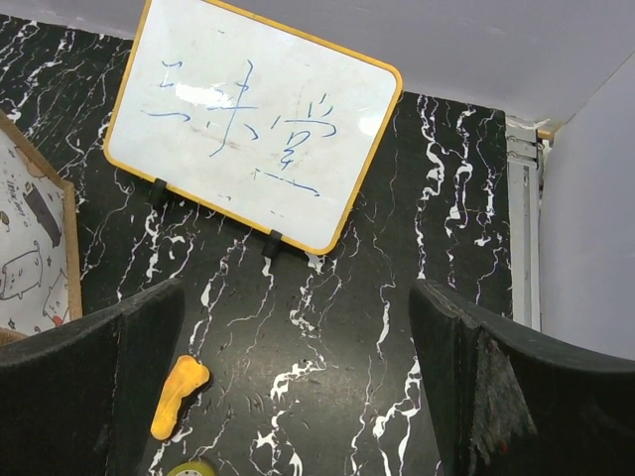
[request] Which one is deeper in the image, point [196, 199] or point [502, 173]?
[reply] Point [502, 173].
[request] For the log: distance between point [522, 412] and point [488, 199]?
[reply] 0.482 m.
[request] From this vantage point, how far off is point [514, 59]?
[reply] 0.515 m.
[request] Taking depth into account, what's the distance between point [296, 151] and point [502, 173]?
[reply] 0.296 m.
